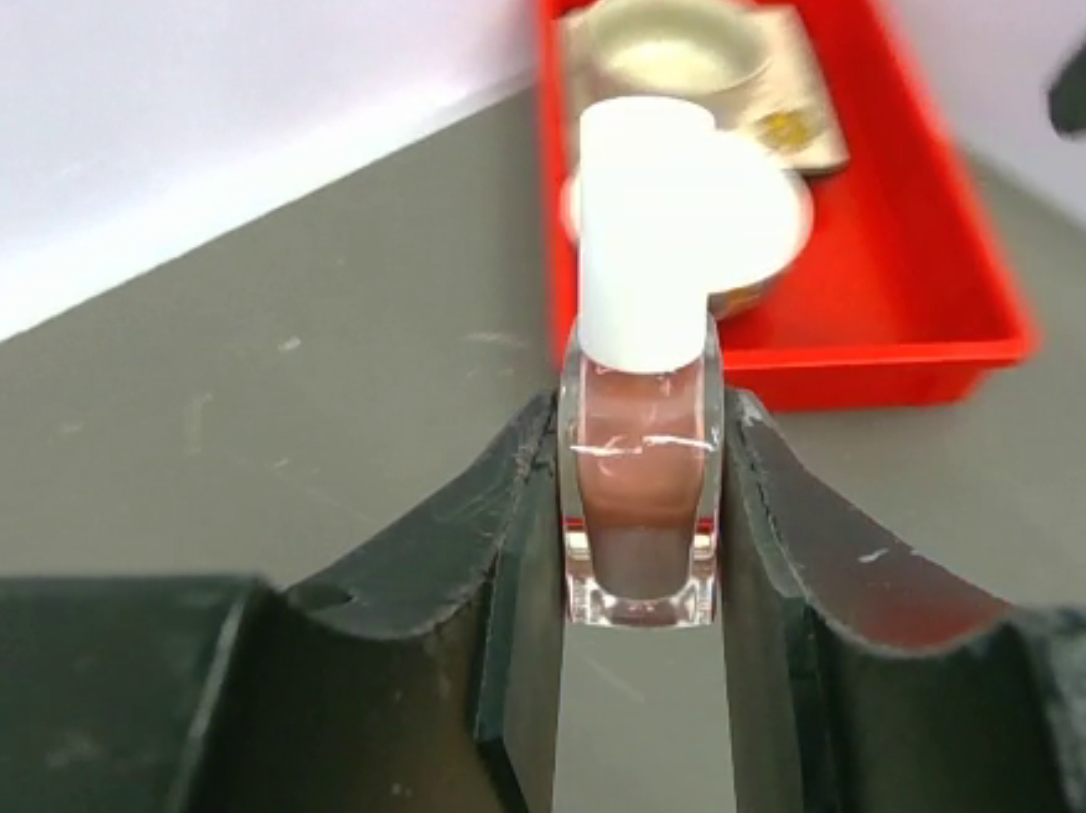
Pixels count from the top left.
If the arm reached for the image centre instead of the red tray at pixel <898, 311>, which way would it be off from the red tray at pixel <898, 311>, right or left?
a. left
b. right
a.
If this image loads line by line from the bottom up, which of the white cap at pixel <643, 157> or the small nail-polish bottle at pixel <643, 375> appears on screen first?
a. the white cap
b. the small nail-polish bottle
b.
